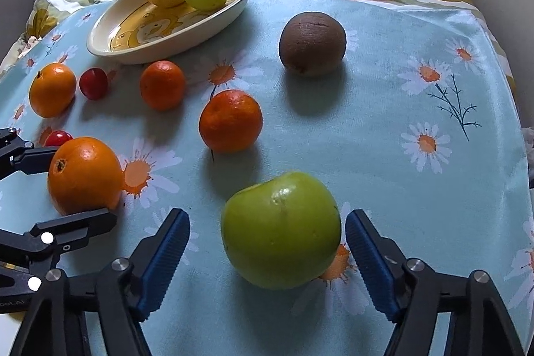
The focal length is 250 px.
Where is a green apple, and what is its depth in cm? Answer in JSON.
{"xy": [280, 229], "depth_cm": 8.2}
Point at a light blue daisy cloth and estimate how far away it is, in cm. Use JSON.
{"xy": [409, 73], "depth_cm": 17.8}
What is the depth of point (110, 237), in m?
0.137
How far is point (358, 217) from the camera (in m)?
0.097
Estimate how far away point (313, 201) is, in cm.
8.8
